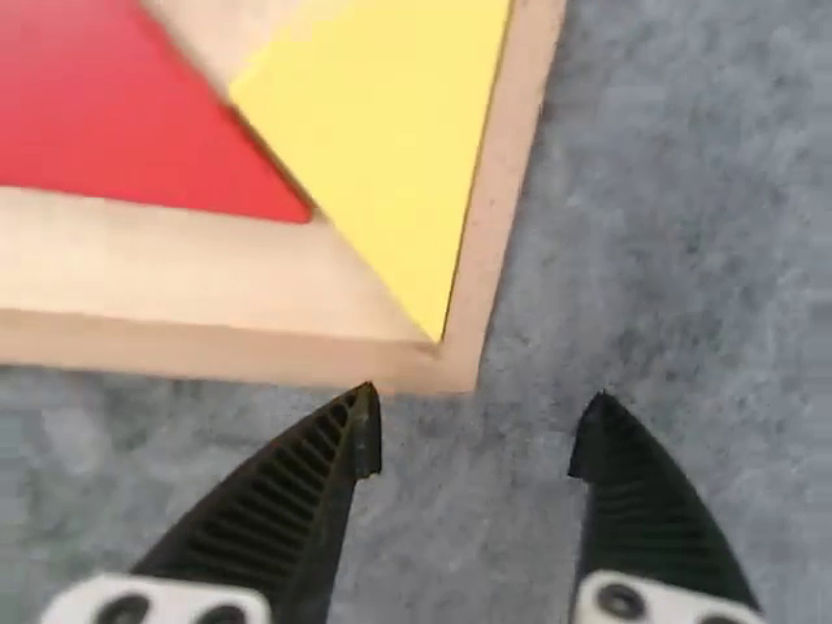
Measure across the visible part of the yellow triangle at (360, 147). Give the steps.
True span: about 4.8 cm
Edge pixels: (250, 124), (475, 171)
Span in the image = sqrt((475 - 250)^2 + (171 - 124)^2) = 230 px
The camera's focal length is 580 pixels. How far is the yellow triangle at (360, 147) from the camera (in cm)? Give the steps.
Depth = focal length * true span / span in the image = 580 * 4.8 / 230 = 12.1 cm
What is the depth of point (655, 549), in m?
0.084
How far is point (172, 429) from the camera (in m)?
0.152
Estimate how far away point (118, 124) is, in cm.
11.4
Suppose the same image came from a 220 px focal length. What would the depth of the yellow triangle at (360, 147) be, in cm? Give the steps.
Depth = focal length * true span / span in the image = 220 * 4.8 / 230 = 4.6 cm
